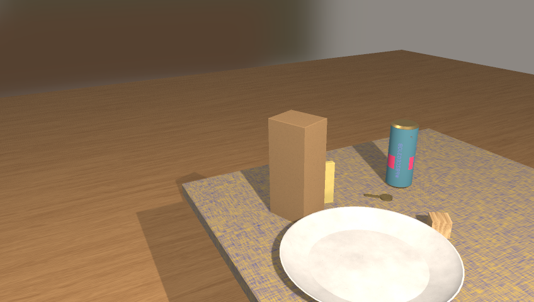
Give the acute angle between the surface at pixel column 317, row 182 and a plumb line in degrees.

0

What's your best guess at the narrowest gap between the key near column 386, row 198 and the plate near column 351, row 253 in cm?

7.9

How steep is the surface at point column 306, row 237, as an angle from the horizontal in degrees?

23

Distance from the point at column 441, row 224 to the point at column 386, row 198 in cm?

14.1

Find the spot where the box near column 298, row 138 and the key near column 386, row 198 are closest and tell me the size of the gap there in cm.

10.7

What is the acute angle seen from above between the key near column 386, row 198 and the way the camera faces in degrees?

71

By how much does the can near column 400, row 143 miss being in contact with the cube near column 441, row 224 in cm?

13.8

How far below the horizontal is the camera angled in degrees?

23

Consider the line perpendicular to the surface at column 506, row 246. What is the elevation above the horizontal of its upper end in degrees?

90

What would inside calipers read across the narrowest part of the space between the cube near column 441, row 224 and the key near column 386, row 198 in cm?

9.9

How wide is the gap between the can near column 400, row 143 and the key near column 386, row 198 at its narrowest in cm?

3.6

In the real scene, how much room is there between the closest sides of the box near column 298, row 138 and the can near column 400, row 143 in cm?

17.7

